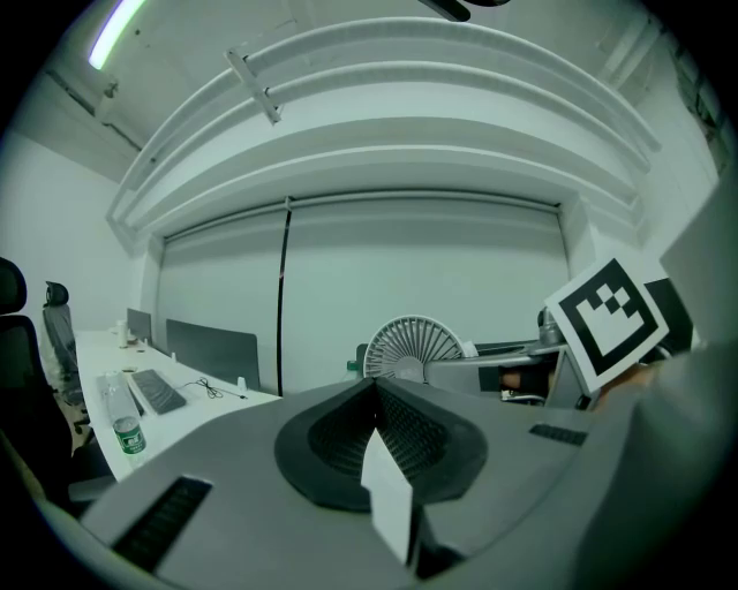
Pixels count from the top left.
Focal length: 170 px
Tell me the distance from the viewpoint to the fan at column 412, row 347. -> 201 mm or so.
I'd like the distance from the camera to point column 278, row 259. -> I'd estimate 960 mm.
Estimate depth: point column 405, row 172. -> Approximately 759 mm.
Range to point column 519, row 264? -> 769 mm or so.
Tell me how far into the scene point column 393, row 149 sits, measured from the camera. -> Point column 393, row 149 sits about 702 mm away.
Which is the more faraway one, point column 436, row 399 or point column 234, row 356? -> Point column 234, row 356 is further away.
How far does point column 519, row 264 sit from the fan at column 412, row 347? -> Estimated: 971 mm.
Can you tell how far point column 427, row 198 is from the camera? -> It's about 873 mm away.
